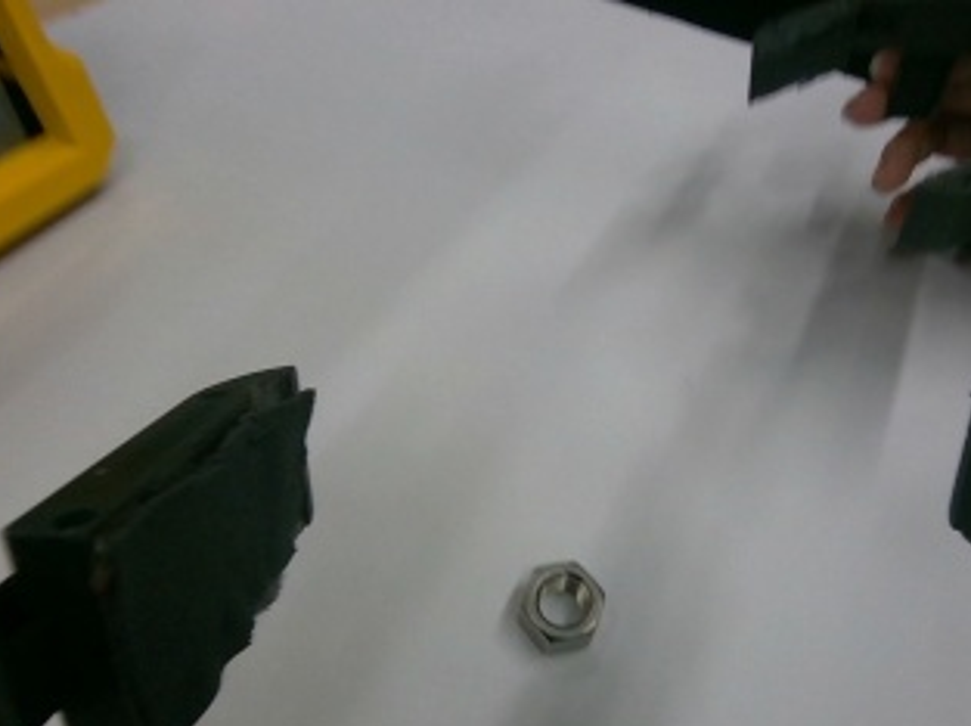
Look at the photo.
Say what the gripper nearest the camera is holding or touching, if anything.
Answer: Nothing; its jaws are open
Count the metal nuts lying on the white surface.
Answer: There is one metal nut on the white surface.
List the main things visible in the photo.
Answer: Hex nut, yellow-framed object, dark gripper parts, someone's fingers, white surface
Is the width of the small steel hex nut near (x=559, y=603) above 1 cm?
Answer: Yes.
